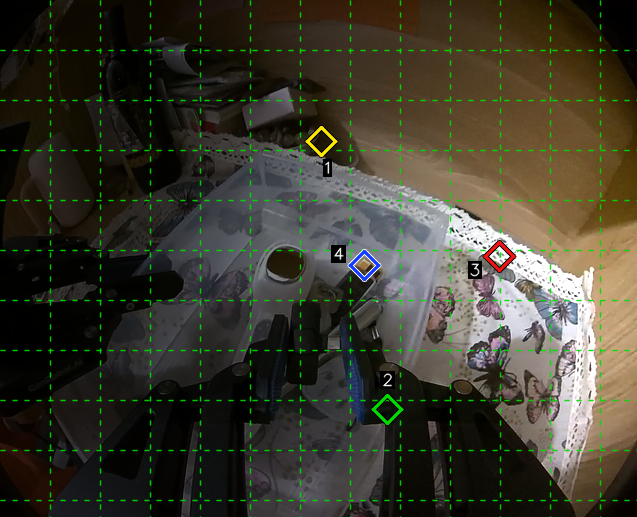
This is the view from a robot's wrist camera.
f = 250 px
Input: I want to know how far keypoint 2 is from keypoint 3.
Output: ~252mm
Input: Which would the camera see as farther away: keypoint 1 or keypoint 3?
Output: keypoint 1
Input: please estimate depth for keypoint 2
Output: ~65mm
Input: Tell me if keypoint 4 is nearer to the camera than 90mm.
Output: no
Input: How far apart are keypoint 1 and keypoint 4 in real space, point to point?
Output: ~215mm
